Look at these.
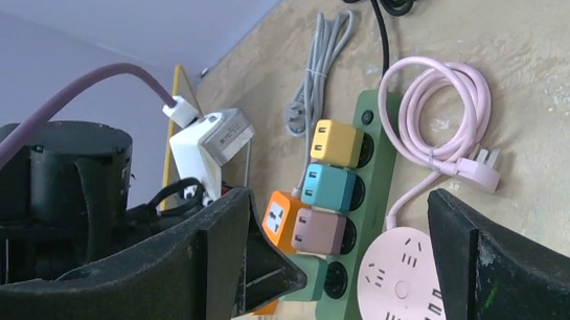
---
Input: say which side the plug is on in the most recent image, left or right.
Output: right
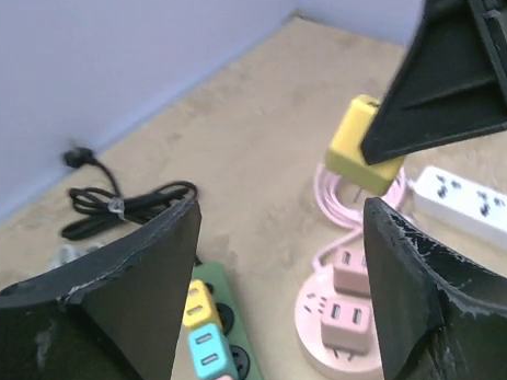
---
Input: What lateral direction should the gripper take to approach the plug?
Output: right
